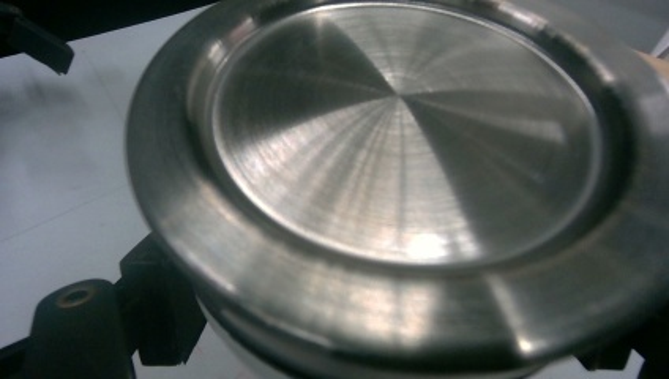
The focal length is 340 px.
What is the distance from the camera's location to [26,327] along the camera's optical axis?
0.578ft

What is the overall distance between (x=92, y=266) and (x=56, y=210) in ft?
0.19

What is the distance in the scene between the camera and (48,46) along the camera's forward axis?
265mm

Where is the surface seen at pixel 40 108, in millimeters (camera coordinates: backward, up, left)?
(-297, 71, 256)

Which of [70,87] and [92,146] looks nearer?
[92,146]

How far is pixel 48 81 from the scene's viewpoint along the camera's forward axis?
324 mm

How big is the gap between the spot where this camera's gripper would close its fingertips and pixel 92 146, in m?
0.25

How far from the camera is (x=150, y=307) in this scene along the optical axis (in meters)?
0.07

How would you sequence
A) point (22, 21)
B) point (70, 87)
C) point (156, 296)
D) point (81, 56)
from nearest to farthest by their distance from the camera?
point (156, 296)
point (22, 21)
point (70, 87)
point (81, 56)

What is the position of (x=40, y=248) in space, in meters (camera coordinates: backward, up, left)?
(-0.206, -0.036, 0.178)

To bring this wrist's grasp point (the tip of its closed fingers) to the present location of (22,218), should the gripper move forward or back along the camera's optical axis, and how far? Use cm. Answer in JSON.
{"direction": "forward", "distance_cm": 10.9}

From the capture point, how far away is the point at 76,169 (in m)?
0.25

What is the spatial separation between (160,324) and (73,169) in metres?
0.24

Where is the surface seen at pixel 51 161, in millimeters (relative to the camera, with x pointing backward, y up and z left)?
(-254, 20, 211)

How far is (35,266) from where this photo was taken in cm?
19.9

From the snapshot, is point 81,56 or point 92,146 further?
point 81,56

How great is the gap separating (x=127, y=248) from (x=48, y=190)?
0.09m

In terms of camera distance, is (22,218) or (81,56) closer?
(22,218)

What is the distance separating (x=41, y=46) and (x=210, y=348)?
0.27 m

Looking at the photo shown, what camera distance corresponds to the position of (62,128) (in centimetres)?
27.9

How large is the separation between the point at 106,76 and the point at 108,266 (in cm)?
22.0

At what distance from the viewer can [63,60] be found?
271 mm

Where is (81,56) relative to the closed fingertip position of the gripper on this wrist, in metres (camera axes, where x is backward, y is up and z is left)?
(-0.241, 0.145, 0.271)

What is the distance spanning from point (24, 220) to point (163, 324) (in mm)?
222

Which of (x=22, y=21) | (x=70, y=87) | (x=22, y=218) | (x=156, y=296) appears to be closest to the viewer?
(x=156, y=296)

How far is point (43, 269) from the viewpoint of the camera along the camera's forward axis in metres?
0.20
